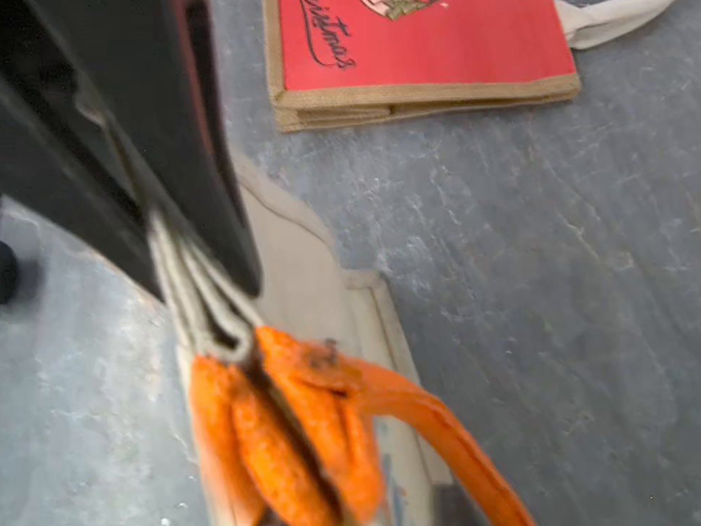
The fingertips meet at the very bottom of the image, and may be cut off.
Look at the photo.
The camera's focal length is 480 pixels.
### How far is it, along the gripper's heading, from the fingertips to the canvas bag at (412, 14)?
Around 375 millimeters

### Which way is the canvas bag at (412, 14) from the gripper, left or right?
Right

